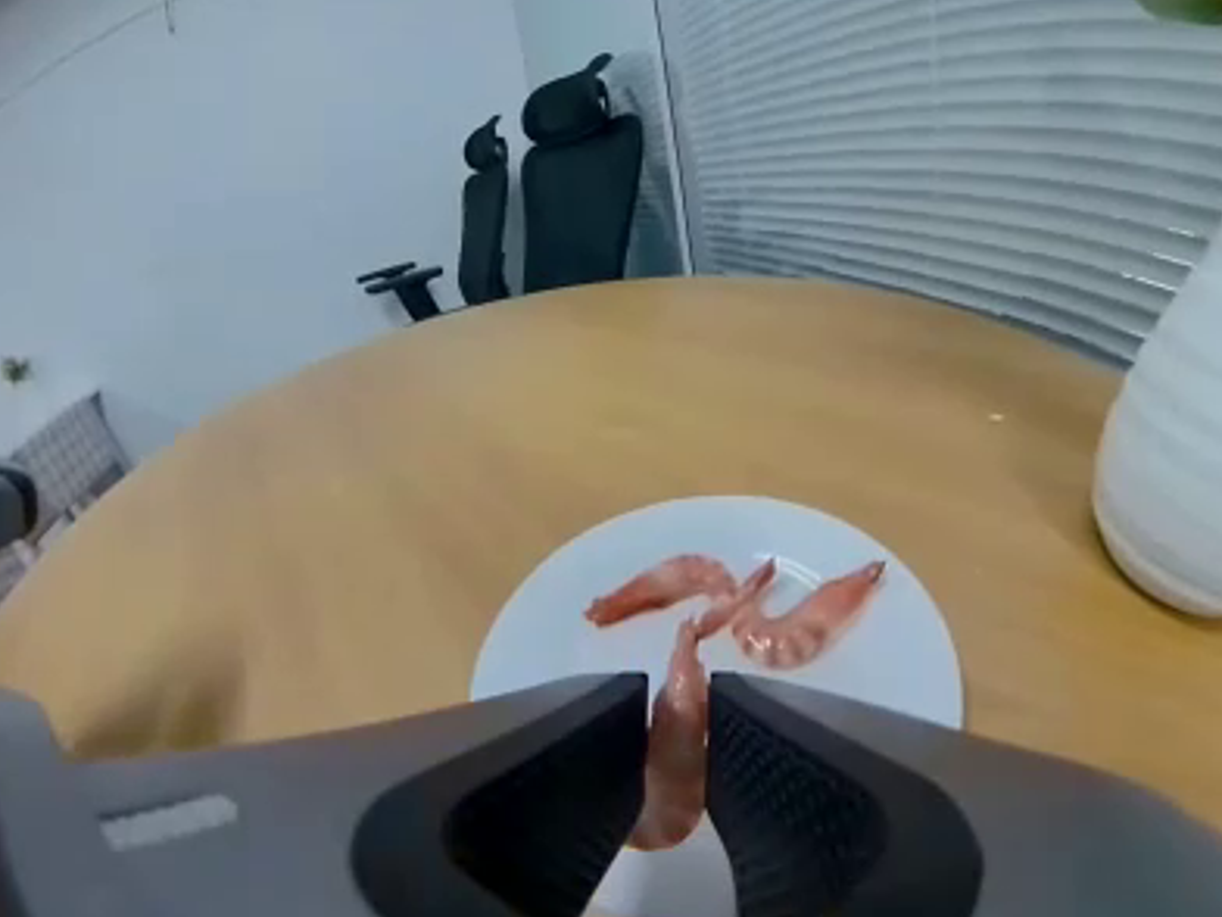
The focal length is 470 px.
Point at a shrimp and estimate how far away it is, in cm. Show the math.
Location: (684, 578)
Endpoints: (590, 604), (723, 570)
Apparent size = √((723 − 590)² + (604 − 570)²) = 137 px
Actual size ≈ 5.2 cm
Depth = focal length × actual size / apparent size = 470 × 5.2 / 137 = 17.8 cm
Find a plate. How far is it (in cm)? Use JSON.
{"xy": [899, 659], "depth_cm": 13.3}
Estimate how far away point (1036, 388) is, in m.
0.282
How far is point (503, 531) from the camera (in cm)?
22.4
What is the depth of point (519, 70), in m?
1.500
